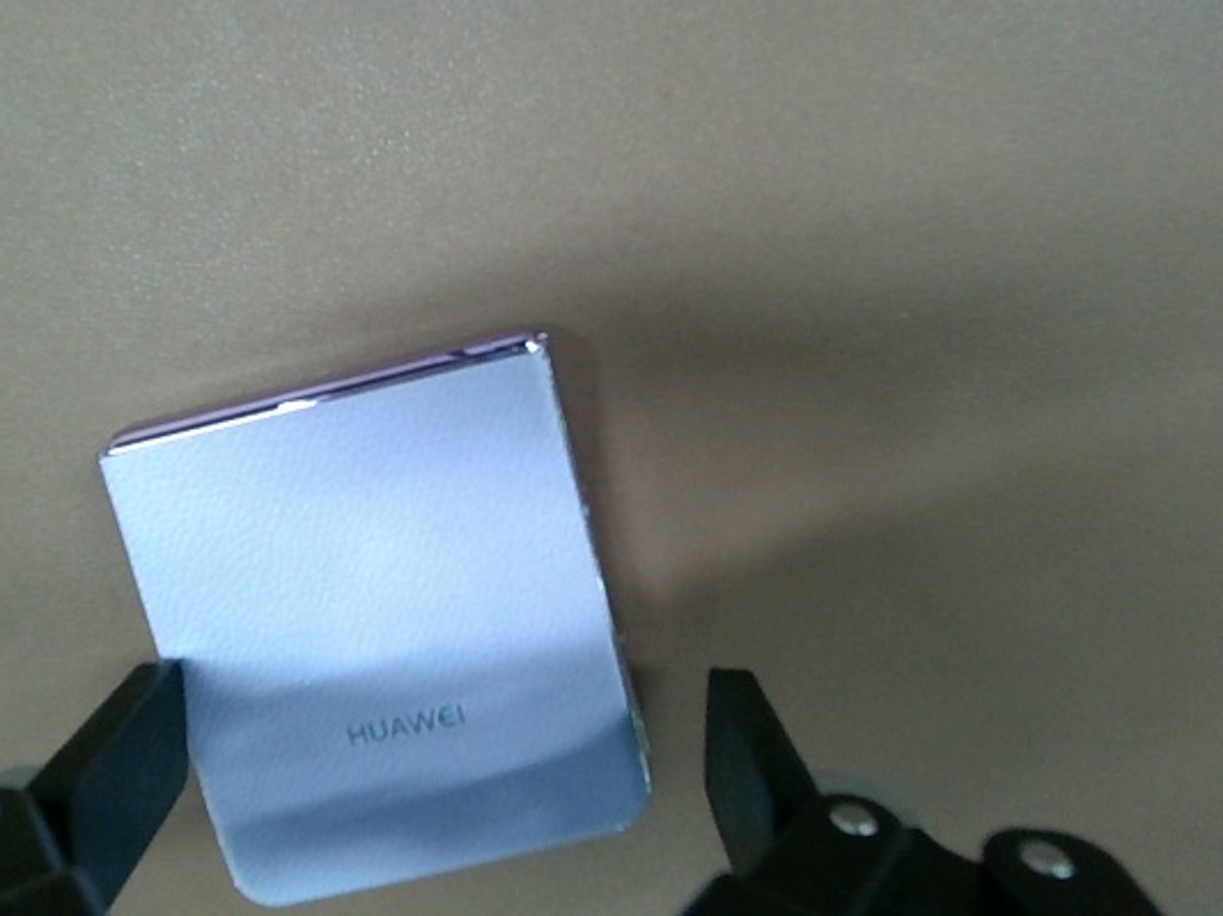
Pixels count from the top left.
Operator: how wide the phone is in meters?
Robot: It measures about 0.072 metres.
